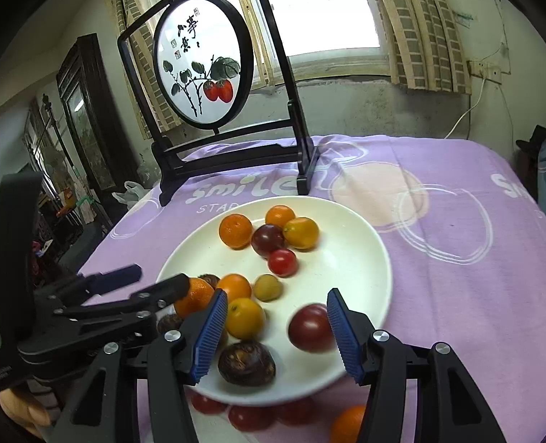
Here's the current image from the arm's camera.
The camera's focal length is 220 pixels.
the smooth dark-red round tomato @ (310,328) camera distance: 14.2 centimeters.
the white ceramic plate @ (363,251) depth (from camera): 21.4 centimeters.
farther from camera (point (141,82) vs point (418,277)): Point (141,82).
depth at point (253,343): 15.3 centimeters.
point (113,296)/point (130,104) closer to camera: Point (113,296).
estimated depth of point (134,195): 107.4 centimeters.
